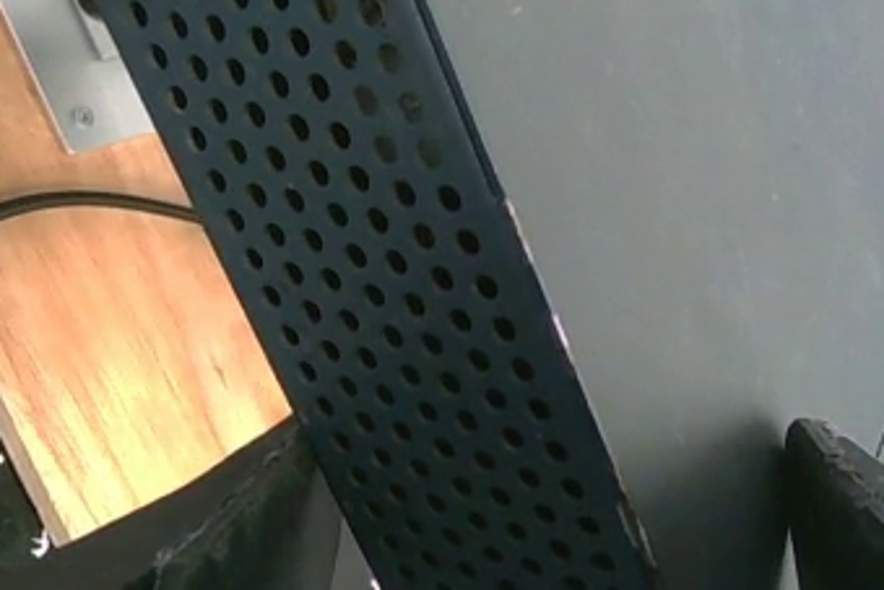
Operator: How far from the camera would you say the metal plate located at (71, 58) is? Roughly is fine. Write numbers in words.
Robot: Forty centimetres.
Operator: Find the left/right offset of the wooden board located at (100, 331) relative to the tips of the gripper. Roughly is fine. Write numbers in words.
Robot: Nineteen centimetres left.
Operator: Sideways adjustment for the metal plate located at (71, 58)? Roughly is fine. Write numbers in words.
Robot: Twenty centimetres left.
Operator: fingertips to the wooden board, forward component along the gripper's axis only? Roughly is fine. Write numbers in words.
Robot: Sixteen centimetres.
